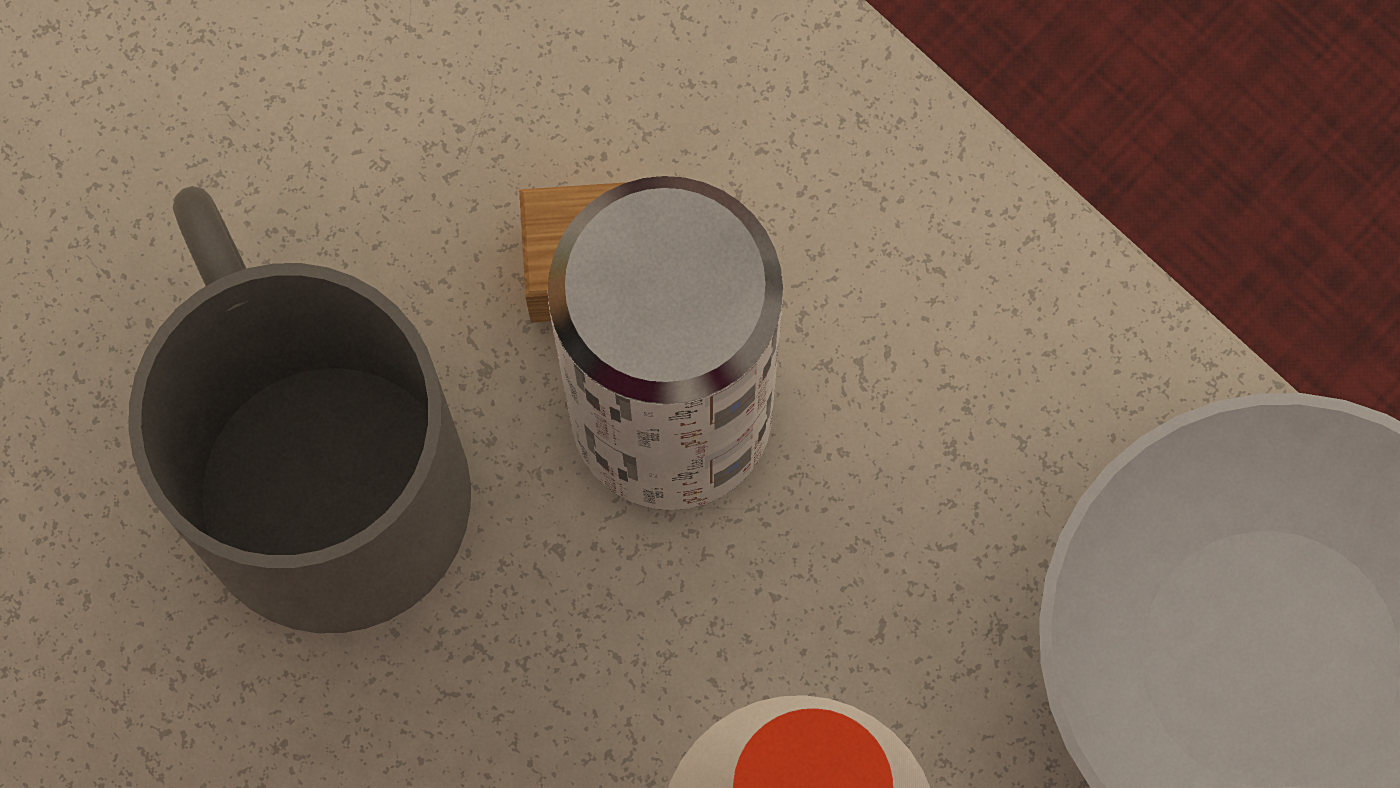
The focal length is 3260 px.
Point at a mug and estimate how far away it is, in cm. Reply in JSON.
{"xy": [298, 437], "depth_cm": 85.7}
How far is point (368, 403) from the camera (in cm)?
85.9
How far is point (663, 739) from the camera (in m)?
0.84
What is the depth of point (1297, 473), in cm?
84.3
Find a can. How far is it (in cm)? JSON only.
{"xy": [667, 339], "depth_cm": 72.8}
